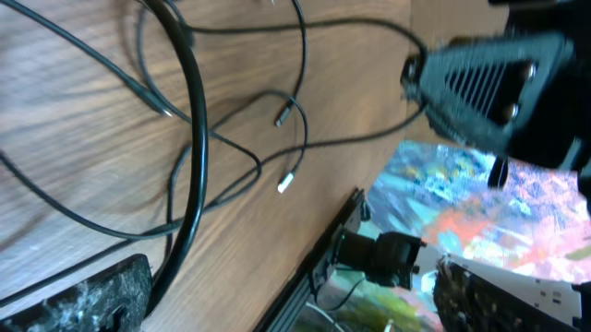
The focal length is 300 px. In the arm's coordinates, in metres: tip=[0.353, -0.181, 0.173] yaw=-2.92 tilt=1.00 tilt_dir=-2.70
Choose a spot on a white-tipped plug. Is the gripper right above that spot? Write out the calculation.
White-tipped plug: pixel (286, 181)
Going straight down, the gripper lands at: (57, 173)
Error right in the picture ~ 0.251 m
Error up in the picture ~ -0.072 m
Picture right, in the arm's axes = (cos(yaw), sin(yaw)) = (cos(-2.92), sin(-2.92)) = (-0.976, -0.220)
Picture up, in the arm's axes = (-sin(yaw), cos(yaw)) = (0.220, -0.976)
Move = error right * picture right + error up * picture up = 0.251 * (-0.976, -0.220) + (-0.072) * (0.220, -0.976) = (-0.261, 0.015) m
Goal = tip + move = (0.353, -0.181) + (-0.261, 0.015) = (0.092, -0.166) m
Length of the move = sqrt((-0.261)**2 + 0.015**2) = 0.261 m
Lined up (within 0.02 m)? 0.261 >= 0.02, so no
